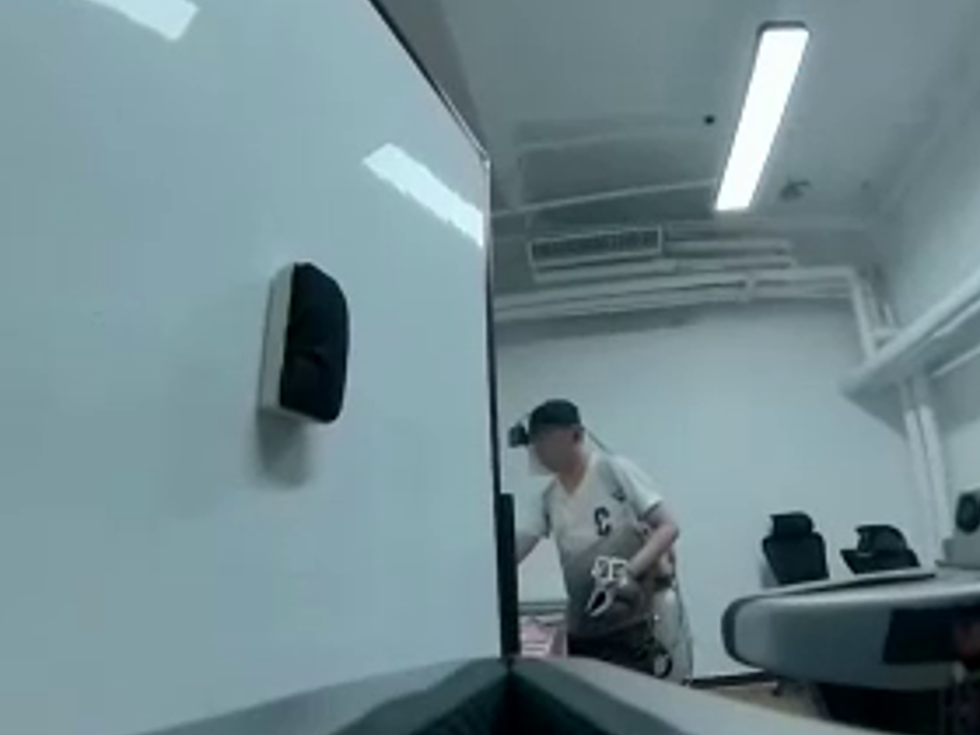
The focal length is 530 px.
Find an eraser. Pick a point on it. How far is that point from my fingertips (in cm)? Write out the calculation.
Where the fingertips would meet: pixel (537, 648), depth ~ 11.0 cm
Eraser: pixel (306, 337), depth ~ 34.1 cm
Forward = object depth - fingertip depth = 34.1 - 11.0 = 23.1 cm
Right of the fingertips ~ -13.9 cm
Down from the fingertips ~ -10.0 cm
Total distance = sqrt(forward**2 + right**2 + down**2) = sqrt(23.1**2 + (-13.9)**2 + (-10.0)**2) = 28.8 cm
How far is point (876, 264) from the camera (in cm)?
372.8
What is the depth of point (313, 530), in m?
0.366
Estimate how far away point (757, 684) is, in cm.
293.6
